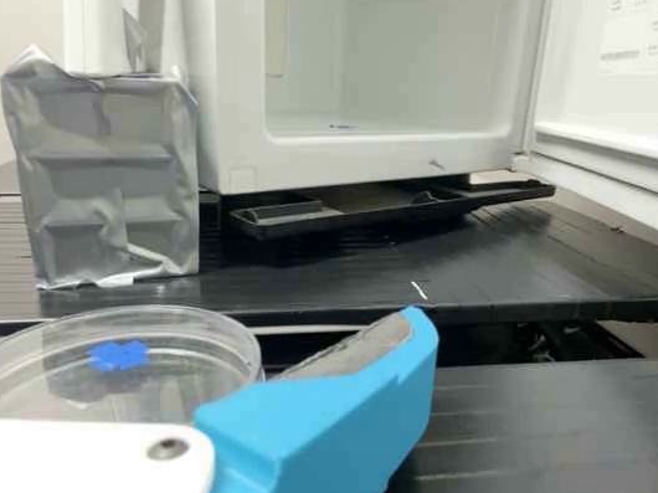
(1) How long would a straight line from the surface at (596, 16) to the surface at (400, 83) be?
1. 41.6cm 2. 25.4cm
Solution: 2. 25.4cm
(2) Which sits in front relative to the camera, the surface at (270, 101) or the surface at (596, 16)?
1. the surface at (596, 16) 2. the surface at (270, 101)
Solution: 1. the surface at (596, 16)
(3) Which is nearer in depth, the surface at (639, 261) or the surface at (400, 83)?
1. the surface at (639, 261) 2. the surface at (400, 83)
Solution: 1. the surface at (639, 261)
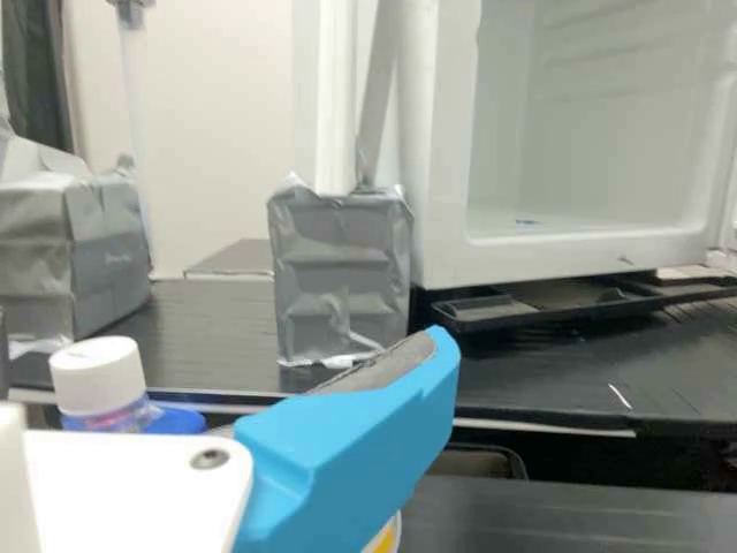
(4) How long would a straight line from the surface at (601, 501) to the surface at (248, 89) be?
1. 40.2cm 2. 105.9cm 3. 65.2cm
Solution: 2. 105.9cm
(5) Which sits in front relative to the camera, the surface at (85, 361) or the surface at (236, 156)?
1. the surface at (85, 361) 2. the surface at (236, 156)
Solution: 1. the surface at (85, 361)
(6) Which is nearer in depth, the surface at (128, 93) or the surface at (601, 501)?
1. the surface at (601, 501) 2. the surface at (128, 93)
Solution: 1. the surface at (601, 501)
